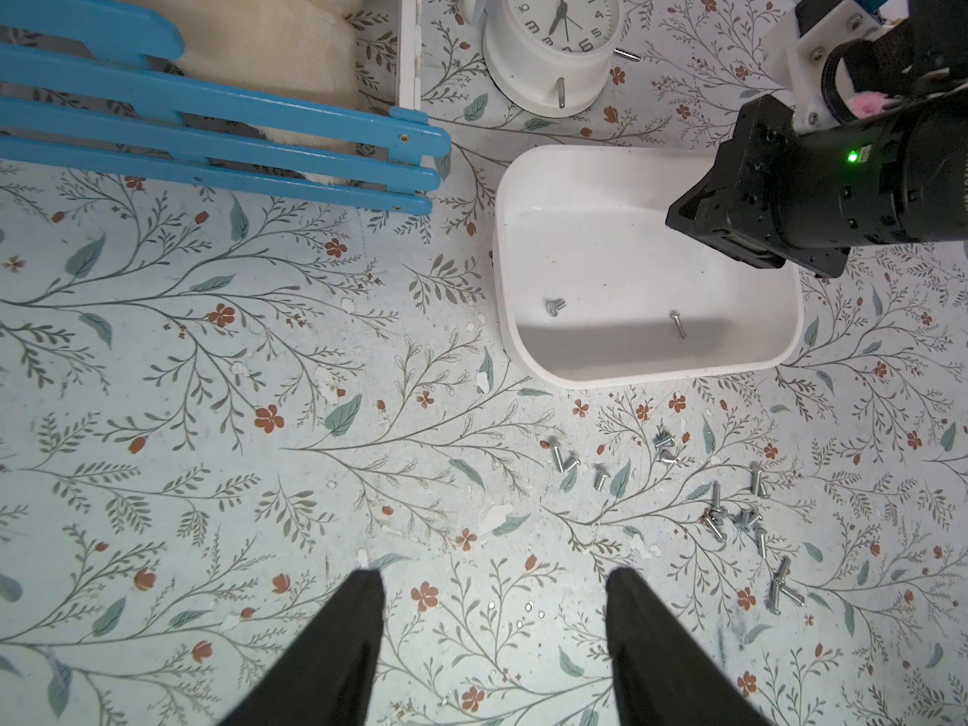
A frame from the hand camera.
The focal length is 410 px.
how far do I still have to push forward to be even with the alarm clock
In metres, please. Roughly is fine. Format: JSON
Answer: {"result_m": 0.31}
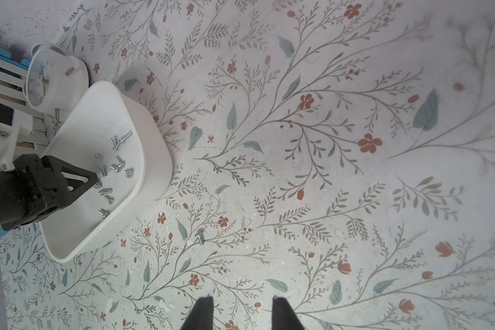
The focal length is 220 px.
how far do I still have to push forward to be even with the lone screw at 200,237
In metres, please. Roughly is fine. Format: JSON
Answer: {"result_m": 0.16}
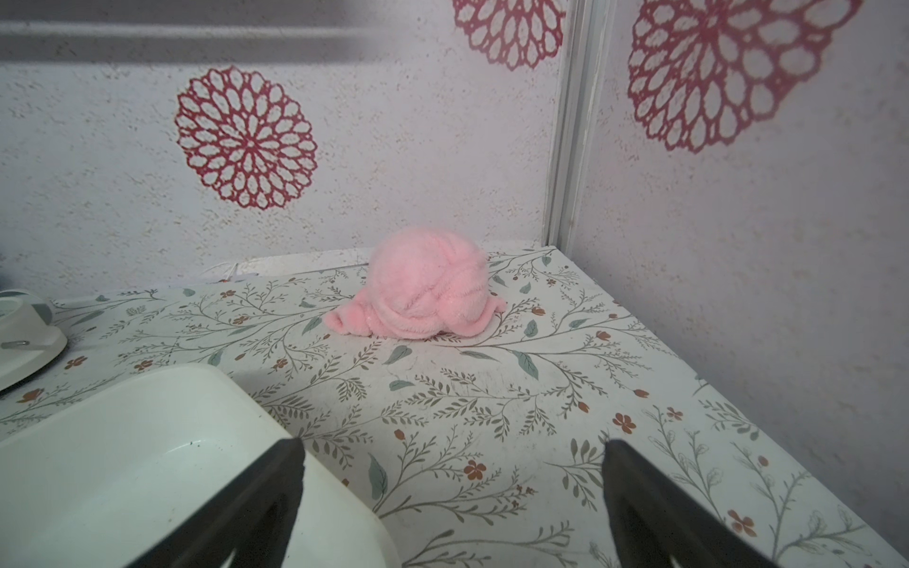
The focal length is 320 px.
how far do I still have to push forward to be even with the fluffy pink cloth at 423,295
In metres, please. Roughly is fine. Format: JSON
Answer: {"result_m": 0.20}
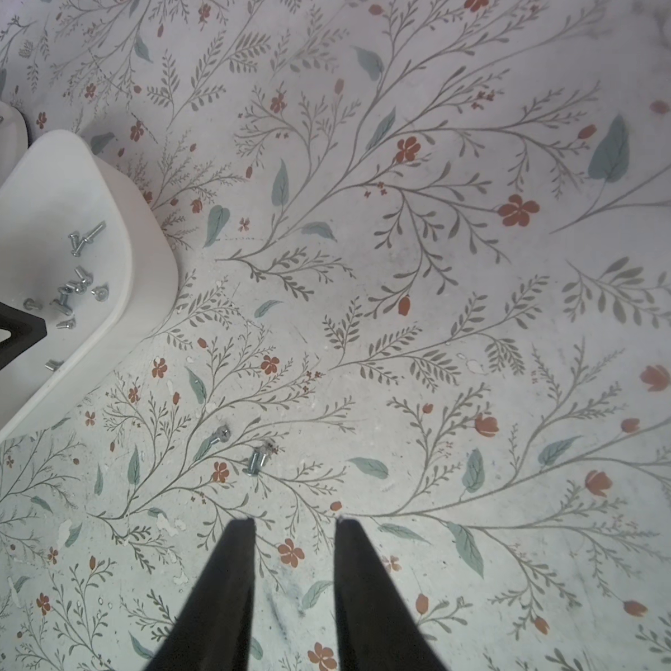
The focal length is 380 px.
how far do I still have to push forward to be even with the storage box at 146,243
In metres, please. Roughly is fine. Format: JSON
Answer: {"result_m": 0.20}
